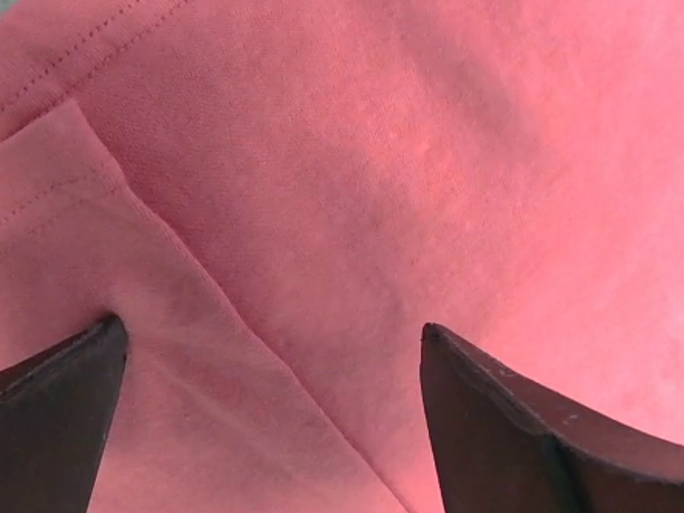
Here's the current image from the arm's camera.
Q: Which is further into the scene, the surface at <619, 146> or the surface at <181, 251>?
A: surface at <619, 146>
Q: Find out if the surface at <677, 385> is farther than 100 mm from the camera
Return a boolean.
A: true
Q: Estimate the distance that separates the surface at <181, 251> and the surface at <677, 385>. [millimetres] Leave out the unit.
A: 188
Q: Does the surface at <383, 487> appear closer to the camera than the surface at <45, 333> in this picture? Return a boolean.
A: false
